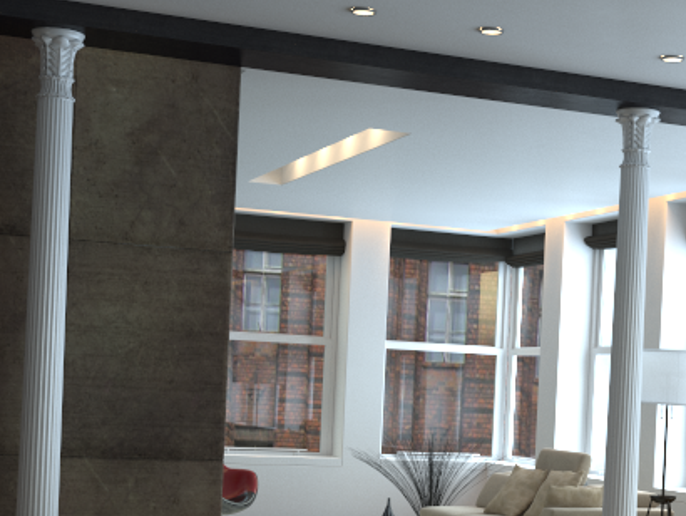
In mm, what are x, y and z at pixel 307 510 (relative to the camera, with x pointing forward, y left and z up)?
(14337, 353, -2439)

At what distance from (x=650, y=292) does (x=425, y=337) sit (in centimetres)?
361

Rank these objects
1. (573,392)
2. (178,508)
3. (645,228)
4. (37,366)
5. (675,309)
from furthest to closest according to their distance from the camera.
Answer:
(573,392)
(675,309)
(645,228)
(178,508)
(37,366)

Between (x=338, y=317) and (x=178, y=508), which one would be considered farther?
(x=338, y=317)

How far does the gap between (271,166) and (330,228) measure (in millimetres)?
3588

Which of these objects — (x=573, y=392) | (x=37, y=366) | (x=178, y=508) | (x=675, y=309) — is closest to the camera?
(x=37, y=366)

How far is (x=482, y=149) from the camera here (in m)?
9.95

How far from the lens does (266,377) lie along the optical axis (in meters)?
14.6

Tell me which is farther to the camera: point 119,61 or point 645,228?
point 645,228

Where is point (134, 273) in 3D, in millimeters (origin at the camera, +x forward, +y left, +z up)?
(7136, 973, -81)

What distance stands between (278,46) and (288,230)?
778cm

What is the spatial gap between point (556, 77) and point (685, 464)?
541 centimetres

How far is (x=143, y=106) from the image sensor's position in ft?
23.6

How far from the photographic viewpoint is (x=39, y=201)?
675 cm

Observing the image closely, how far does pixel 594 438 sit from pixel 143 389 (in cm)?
722

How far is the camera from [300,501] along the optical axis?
47.0ft

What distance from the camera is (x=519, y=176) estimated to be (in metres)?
11.1

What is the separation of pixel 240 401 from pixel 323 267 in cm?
158

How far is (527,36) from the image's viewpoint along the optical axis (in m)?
6.75

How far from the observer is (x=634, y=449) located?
24.9 ft

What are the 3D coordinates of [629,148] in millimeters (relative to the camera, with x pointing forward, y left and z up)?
(7711, -1493, 573)

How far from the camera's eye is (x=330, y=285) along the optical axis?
588 inches

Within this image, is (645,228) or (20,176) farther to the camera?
(645,228)
